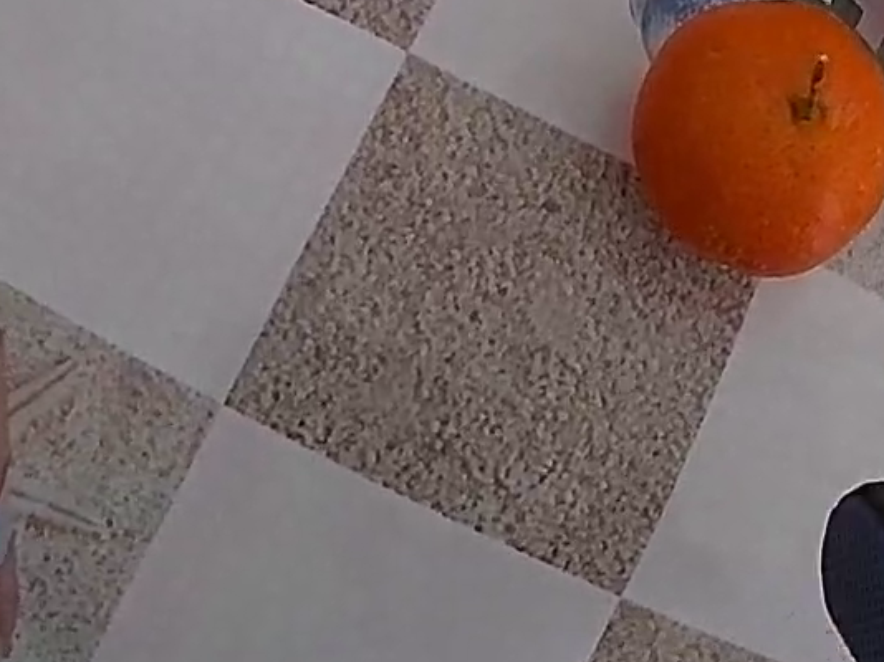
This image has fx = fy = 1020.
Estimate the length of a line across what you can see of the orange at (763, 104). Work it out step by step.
Actual size ≈ 3.9 cm
Opposite edges: (763, 0), (763, 275)
Size in the image = 275 − 0 = 275 px
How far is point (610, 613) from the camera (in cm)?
14.2
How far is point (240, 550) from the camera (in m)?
0.142
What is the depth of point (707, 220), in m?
0.136
